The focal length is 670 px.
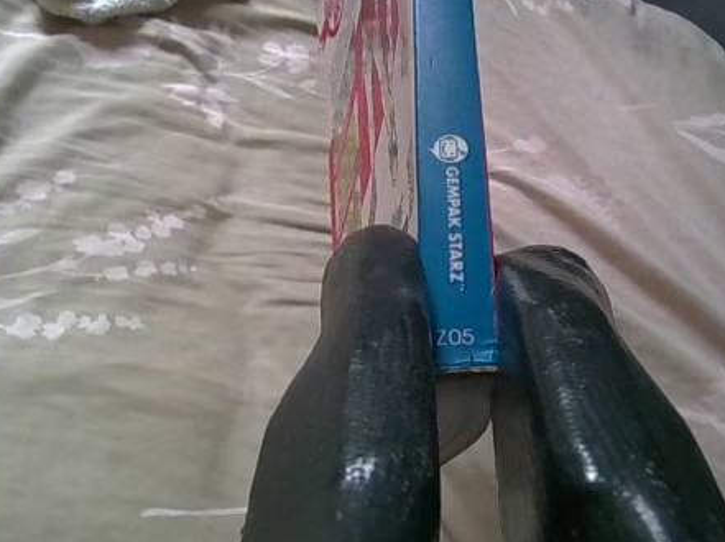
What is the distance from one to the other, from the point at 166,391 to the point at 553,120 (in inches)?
12.64

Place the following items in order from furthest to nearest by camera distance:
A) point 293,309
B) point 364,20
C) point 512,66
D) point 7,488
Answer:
point 512,66 → point 293,309 → point 7,488 → point 364,20

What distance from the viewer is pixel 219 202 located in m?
0.458

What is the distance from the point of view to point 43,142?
0.420m

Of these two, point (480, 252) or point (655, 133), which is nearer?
point (480, 252)

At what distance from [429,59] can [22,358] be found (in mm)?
314

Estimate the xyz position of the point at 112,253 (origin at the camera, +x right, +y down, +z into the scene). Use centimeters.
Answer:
(-14.7, -1.0, 40.1)

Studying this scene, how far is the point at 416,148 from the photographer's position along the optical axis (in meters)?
0.096

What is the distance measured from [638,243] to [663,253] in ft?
0.070

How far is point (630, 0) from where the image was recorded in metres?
0.606

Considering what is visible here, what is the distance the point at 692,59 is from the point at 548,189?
0.290 meters

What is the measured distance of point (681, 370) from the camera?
38.7 cm

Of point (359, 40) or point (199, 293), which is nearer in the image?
point (359, 40)

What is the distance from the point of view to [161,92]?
0.485 metres

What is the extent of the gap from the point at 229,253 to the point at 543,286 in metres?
0.375

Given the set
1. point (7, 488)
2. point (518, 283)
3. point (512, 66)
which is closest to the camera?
point (518, 283)

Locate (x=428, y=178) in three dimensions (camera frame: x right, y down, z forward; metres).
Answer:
(0.009, -0.013, 0.093)

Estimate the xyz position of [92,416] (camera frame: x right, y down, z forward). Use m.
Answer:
(-0.135, 0.073, 0.348)

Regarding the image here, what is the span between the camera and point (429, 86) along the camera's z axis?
103 millimetres

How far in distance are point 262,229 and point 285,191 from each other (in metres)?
0.041

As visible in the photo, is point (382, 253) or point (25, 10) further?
point (25, 10)

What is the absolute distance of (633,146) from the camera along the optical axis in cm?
49.6

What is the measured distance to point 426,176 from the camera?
0.093 meters
